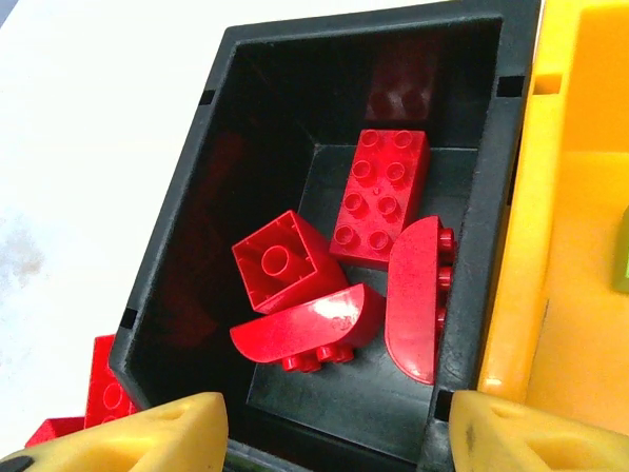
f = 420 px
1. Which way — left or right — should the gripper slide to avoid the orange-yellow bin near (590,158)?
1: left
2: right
1
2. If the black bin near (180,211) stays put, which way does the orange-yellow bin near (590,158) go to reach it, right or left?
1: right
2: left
2
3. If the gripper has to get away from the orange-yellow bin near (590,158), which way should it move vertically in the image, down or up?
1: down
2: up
1
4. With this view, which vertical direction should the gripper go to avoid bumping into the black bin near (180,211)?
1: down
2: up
1
